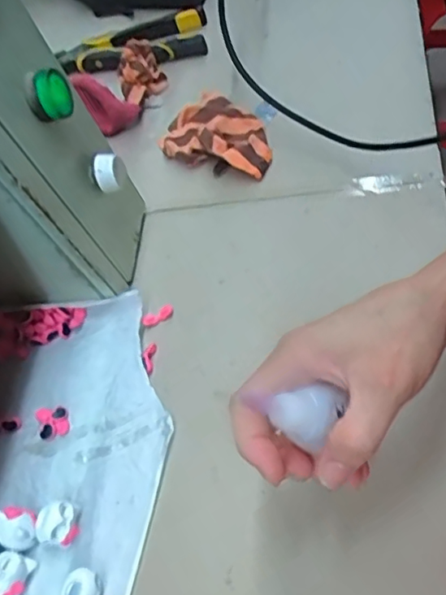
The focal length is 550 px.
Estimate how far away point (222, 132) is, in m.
0.49
